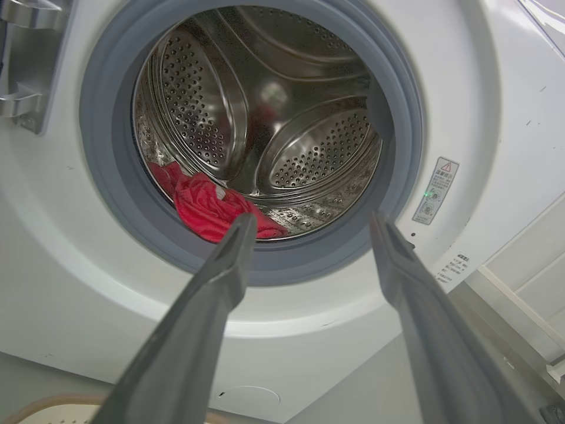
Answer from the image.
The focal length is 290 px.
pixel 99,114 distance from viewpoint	28 cm.
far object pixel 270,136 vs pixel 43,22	Pixel 270,136.
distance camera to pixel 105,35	25 cm.
